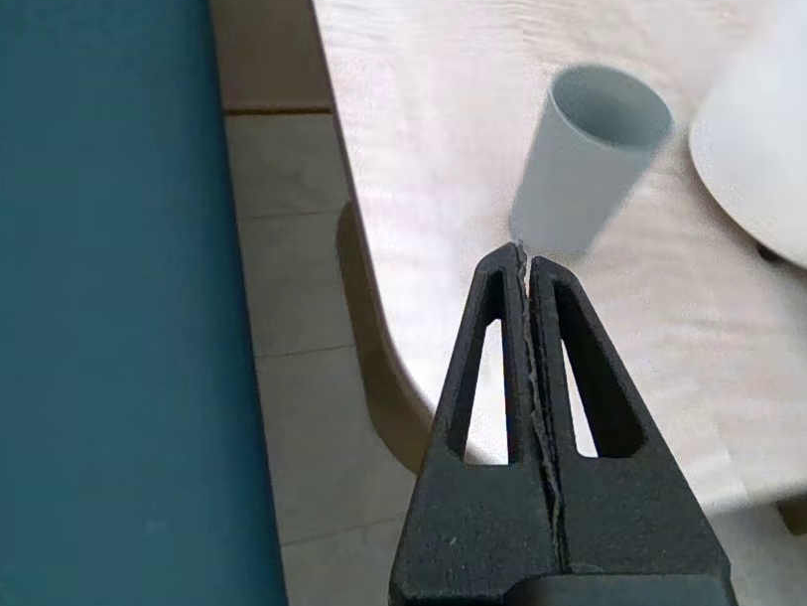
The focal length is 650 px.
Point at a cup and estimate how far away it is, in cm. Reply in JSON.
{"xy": [584, 163], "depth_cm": 36.3}
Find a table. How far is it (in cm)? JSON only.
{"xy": [440, 58], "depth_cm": 55.4}
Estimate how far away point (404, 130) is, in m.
0.489
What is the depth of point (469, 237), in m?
0.440
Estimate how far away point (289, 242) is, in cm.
139.1
